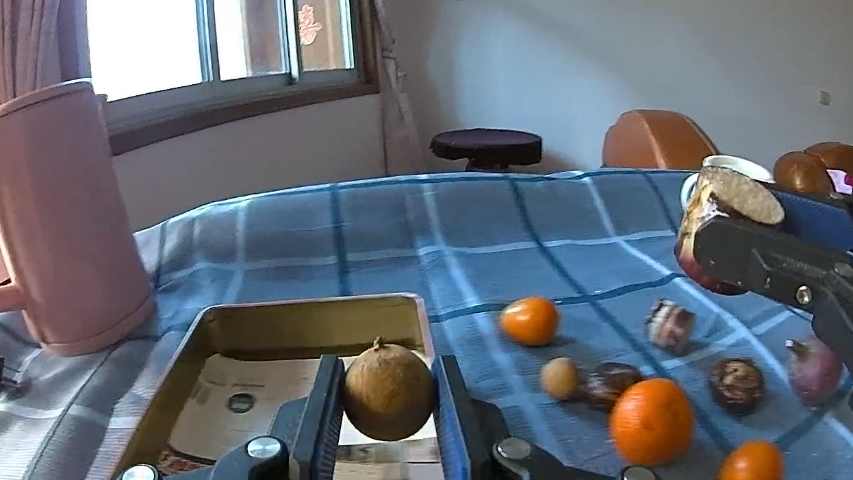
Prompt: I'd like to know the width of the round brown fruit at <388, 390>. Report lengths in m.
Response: About 0.024 m across.

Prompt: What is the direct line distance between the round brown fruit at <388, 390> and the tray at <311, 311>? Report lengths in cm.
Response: approx 17.9 cm

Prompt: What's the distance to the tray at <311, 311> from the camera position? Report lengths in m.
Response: Close to 0.274 m.

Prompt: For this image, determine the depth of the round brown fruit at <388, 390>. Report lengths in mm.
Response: It's 101 mm away.

